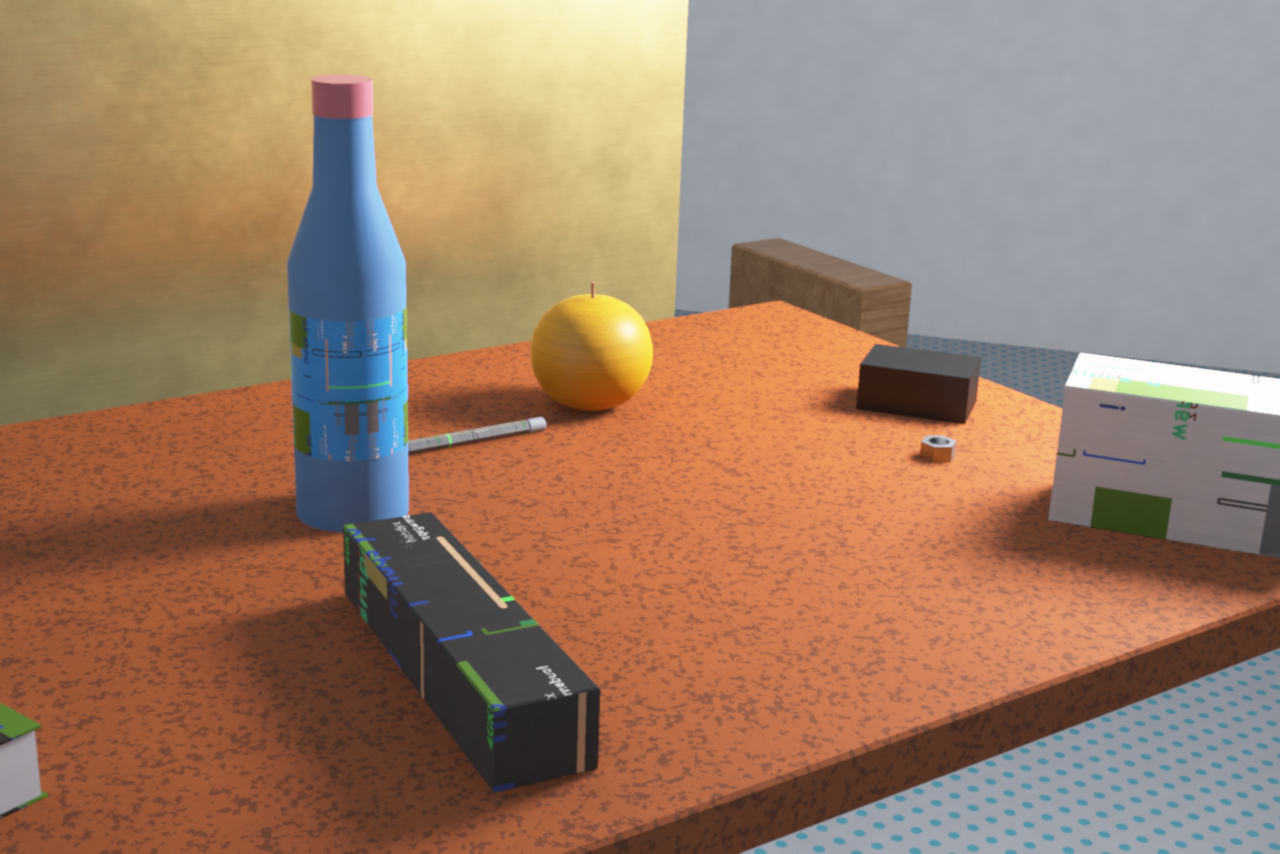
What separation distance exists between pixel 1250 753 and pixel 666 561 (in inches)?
59.64

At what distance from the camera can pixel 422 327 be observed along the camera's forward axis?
135.1 cm

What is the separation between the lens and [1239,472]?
0.891 m

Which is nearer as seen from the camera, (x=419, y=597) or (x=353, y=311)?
(x=419, y=597)

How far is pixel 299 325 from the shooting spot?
0.860m

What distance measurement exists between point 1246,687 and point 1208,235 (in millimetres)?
1554

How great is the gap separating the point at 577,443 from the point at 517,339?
393 mm

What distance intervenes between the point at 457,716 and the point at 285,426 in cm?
39.7

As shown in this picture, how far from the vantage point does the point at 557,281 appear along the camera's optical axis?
4.630ft

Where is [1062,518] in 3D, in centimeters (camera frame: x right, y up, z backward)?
(23.2, -5.0, -93.3)

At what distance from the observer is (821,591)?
33.11 inches

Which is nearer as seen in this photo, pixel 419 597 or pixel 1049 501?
pixel 419 597

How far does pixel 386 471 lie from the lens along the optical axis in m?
0.888

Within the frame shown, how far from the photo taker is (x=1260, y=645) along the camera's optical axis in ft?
2.793

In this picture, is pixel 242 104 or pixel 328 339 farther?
pixel 242 104

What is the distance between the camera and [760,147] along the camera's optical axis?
379.5 centimetres

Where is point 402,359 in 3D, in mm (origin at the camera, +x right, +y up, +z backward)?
(-123, 35, -881)
